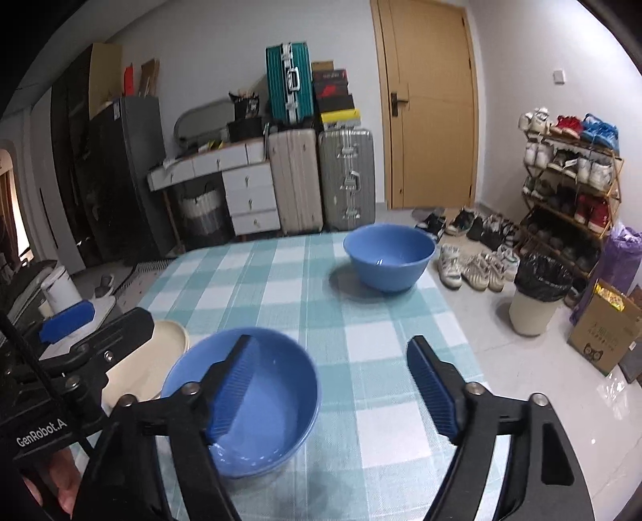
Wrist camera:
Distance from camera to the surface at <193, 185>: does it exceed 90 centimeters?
yes
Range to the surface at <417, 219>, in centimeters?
about 196 centimeters
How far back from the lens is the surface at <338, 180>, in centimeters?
about 151 centimeters
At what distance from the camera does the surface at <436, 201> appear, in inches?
about 84 inches
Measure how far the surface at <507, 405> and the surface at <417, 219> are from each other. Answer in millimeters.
about 2079 millimeters
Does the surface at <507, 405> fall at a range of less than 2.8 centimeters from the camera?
no
